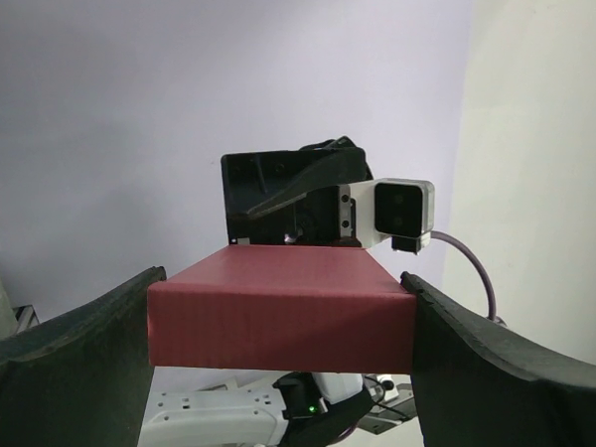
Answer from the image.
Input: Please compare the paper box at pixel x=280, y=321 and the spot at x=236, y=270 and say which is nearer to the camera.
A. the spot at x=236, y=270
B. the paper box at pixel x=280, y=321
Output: B
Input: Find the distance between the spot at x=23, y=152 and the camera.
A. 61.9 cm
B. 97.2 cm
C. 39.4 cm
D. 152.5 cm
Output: A
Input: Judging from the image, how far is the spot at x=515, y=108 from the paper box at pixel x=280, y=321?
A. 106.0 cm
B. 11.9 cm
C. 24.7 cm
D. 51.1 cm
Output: A
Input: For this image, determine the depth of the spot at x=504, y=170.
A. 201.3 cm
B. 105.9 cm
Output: B
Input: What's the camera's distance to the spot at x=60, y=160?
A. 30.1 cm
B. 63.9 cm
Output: B
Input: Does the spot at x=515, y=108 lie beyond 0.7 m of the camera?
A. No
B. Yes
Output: B
